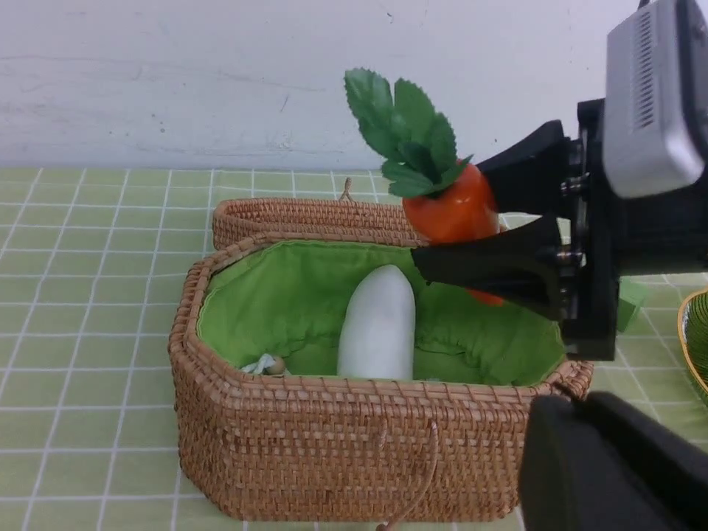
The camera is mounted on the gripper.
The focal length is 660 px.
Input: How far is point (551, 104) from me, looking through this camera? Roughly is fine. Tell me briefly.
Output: About 793 millimeters from the camera.
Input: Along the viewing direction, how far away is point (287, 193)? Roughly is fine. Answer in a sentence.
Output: Its depth is about 775 millimeters.
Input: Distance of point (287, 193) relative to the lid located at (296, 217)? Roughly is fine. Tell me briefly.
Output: roughly 176 millimeters
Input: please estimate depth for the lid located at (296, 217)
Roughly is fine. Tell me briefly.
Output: Close to 605 millimeters.
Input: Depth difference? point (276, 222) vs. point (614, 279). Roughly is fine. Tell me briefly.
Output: 299 millimeters farther.
